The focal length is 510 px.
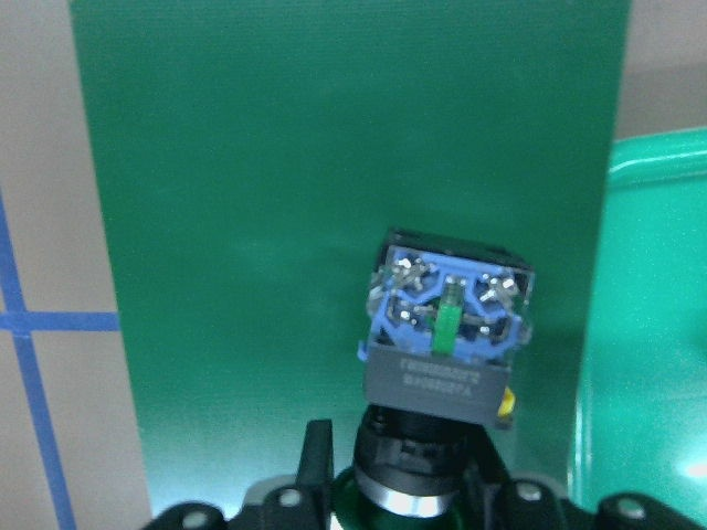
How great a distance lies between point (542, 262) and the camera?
157mm

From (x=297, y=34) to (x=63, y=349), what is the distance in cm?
19.8

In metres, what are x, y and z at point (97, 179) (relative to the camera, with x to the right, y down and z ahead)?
(-0.079, -0.026, 0.157)

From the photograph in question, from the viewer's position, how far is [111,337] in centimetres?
24.8

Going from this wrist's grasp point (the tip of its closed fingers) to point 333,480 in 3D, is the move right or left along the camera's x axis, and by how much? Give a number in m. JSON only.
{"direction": "left", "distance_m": 0.018}

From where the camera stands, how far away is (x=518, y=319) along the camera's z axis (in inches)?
4.84

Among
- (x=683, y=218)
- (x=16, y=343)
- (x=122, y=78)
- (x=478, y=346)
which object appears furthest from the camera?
(x=16, y=343)

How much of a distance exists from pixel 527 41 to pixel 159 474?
0.189m

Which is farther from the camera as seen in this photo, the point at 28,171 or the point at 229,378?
the point at 28,171

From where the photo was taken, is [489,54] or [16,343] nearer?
[489,54]

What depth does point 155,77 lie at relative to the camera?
148 mm

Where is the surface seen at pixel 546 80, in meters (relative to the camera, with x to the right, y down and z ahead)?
(0.053, -0.051, 0.142)

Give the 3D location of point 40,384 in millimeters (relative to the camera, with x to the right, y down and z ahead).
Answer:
(-159, 61, 259)

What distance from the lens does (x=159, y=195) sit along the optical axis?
0.519ft

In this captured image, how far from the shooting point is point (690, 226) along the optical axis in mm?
215

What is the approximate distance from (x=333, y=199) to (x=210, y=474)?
4.43 inches

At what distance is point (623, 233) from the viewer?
0.218 meters

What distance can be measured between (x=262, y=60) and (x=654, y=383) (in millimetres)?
222

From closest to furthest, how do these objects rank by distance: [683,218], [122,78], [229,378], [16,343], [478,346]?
[478,346], [122,78], [229,378], [683,218], [16,343]

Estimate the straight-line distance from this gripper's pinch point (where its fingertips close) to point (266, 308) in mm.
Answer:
60

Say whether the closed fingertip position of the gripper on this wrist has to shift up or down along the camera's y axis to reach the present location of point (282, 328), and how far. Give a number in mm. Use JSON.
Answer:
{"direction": "up", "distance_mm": 37}

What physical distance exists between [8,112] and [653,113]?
0.270 metres

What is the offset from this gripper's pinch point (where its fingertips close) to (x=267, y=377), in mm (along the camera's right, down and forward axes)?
(-42, -19, 15)

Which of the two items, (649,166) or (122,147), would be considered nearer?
(122,147)

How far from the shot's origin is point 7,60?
21.3 cm

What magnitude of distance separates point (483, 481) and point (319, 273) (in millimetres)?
78

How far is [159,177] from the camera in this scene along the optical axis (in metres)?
0.157
